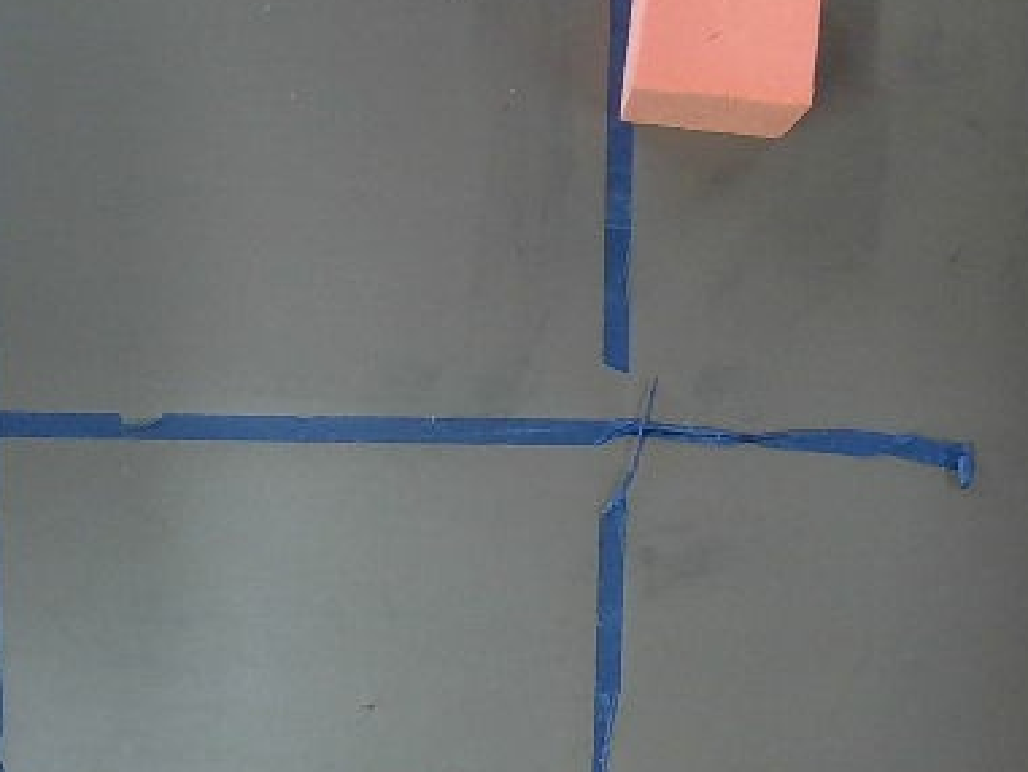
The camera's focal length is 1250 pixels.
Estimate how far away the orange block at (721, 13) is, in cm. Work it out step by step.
Real size ~ 6.0 cm
Opposite edges: (633, 4), (819, 23)
Size in the image = sqrt((819 - 633)**2 + (23 - 4)**2) = 187 px
Depth = focal length * real size / size in the image = 1250 * 6.0 / 187 = 40.1 cm
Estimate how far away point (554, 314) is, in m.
0.473
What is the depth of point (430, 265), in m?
0.473
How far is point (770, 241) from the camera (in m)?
0.468
